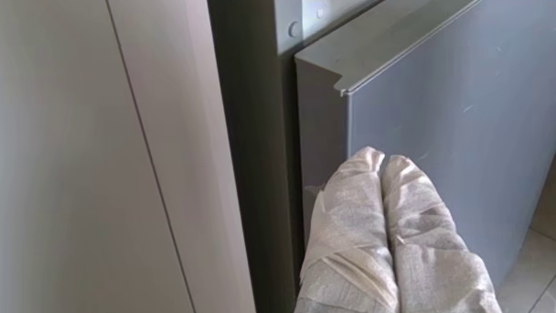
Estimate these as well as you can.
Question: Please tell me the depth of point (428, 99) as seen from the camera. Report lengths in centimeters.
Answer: 48.5 centimeters

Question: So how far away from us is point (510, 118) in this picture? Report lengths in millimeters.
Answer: 706 millimeters

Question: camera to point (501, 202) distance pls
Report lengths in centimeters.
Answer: 85.6 centimeters

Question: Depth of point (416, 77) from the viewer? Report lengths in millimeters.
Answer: 452 millimeters

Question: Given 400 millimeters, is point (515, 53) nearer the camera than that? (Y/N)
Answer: N

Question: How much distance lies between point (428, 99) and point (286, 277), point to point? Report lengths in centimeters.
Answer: 21.9 centimeters

